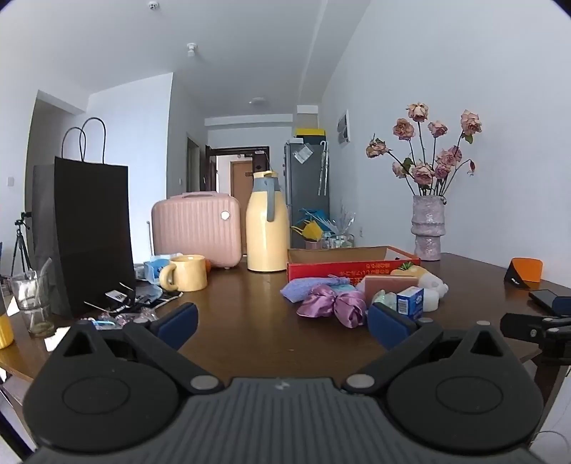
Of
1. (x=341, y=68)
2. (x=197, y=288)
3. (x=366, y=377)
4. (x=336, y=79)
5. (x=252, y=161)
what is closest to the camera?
(x=366, y=377)

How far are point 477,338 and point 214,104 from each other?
4654 millimetres

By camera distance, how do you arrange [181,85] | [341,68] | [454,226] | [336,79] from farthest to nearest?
[181,85] → [336,79] → [341,68] → [454,226]

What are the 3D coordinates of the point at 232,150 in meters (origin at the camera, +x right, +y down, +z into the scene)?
(-0.988, -1.696, 4.915)

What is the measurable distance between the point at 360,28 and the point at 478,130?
5.946 ft

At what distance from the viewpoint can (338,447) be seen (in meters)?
0.037

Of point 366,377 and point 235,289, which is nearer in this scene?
point 366,377

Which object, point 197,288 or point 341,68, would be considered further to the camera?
point 341,68

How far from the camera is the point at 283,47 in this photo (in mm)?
2379

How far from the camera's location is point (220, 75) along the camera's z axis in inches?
116.29

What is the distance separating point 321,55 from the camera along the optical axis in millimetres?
2408

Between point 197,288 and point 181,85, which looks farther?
point 181,85

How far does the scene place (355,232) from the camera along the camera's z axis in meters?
2.462

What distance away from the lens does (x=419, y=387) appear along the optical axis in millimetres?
51

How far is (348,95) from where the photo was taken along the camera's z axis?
2.351 metres

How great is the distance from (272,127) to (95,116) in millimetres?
3270

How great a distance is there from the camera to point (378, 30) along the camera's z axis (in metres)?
1.409

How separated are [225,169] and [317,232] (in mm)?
3075

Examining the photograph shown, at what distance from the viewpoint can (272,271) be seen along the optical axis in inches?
32.23

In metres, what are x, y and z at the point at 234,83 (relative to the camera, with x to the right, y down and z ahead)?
(-0.680, -2.157, 3.224)

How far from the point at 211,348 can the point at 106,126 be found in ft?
11.768

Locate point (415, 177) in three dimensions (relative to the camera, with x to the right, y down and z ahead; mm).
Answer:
(418, -195, 761)

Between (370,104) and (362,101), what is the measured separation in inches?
8.42
